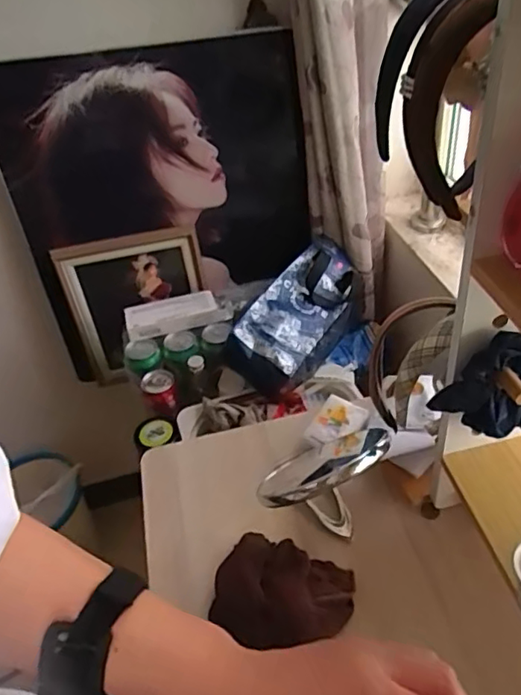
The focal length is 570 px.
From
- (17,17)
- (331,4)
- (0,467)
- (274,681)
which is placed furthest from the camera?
(17,17)

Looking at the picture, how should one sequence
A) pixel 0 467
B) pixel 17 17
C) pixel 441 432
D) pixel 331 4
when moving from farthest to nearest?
pixel 17 17, pixel 331 4, pixel 441 432, pixel 0 467

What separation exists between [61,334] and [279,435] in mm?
615

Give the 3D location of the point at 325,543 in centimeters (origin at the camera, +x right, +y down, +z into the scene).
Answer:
(7.1, 21.0, 61.7)

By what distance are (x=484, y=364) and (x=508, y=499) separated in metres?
0.153

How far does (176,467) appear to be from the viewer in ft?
2.239

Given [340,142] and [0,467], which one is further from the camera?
[340,142]

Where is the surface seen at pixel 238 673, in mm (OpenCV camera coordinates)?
(-12, 179, 322)

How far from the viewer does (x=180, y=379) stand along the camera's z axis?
100.9 cm

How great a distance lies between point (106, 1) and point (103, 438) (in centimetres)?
78.4

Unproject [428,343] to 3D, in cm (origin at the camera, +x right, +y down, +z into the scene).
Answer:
(15.7, -0.4, 51.8)

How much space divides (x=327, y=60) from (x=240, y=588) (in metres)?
0.726

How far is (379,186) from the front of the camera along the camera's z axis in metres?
1.036

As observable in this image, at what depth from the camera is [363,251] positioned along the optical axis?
1.033 metres

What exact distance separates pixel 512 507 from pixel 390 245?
66.1 cm

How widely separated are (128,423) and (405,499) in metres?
0.696

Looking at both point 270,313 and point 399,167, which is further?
point 399,167

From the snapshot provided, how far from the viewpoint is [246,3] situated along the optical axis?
921 millimetres

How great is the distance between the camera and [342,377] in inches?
38.91

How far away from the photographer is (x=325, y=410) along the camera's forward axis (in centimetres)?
70.1

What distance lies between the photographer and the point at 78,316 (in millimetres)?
1110

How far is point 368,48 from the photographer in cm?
84.2

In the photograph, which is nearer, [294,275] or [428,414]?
[428,414]
